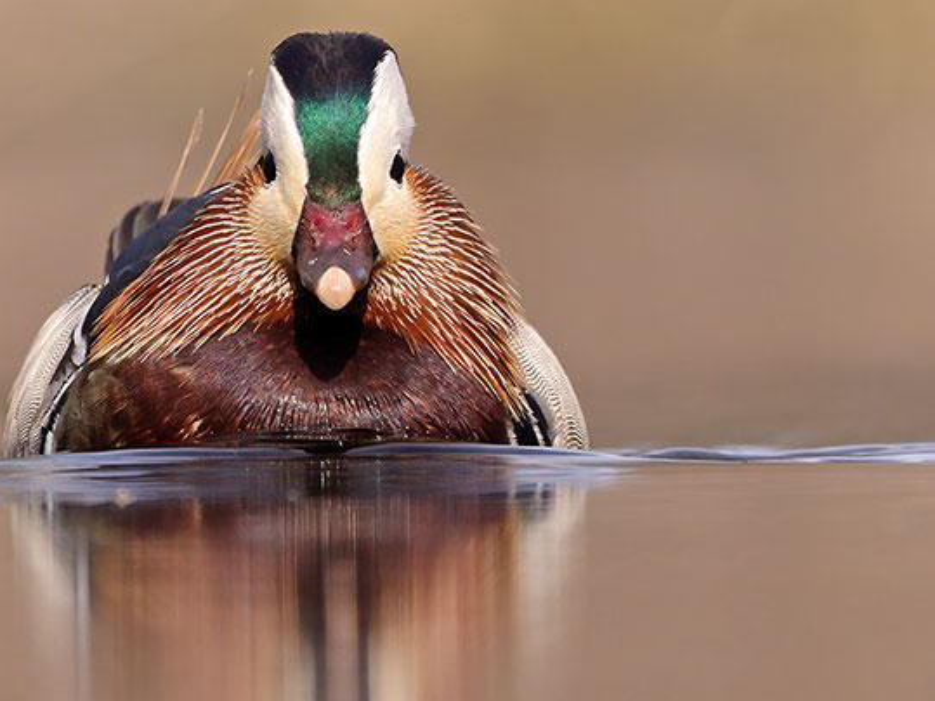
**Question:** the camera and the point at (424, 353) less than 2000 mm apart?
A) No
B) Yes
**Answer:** B

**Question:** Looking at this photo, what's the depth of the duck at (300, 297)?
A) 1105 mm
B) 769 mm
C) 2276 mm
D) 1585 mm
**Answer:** A

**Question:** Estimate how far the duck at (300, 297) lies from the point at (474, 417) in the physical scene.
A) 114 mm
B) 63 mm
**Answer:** B

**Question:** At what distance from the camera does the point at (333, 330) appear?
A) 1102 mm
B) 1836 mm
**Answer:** A

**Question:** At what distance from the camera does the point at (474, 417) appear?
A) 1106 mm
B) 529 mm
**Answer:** A

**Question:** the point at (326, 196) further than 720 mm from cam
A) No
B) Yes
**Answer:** B

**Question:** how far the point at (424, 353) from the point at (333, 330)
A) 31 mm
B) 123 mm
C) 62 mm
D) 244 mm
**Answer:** A

